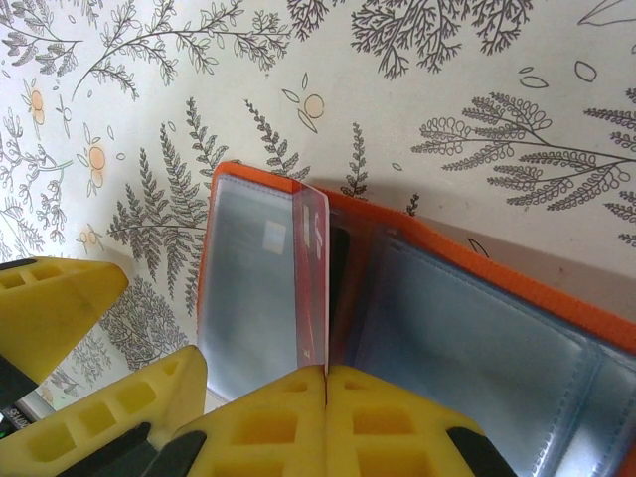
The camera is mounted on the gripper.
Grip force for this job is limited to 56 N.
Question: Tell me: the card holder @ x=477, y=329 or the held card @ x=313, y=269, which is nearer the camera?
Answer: The card holder

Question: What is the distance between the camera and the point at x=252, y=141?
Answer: 13.9 cm

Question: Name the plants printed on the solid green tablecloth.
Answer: The surface isn't solid green; it's whitish with dark fern-like sprigs

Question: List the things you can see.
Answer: Yellow gripper fingers, a card, an orange-edged holder with clear pockets, a plant-patterned surface

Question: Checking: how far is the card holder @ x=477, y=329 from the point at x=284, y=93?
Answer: 9.3 cm

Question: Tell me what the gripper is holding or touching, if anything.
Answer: A thin reddish card

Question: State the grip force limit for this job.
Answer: 56 N

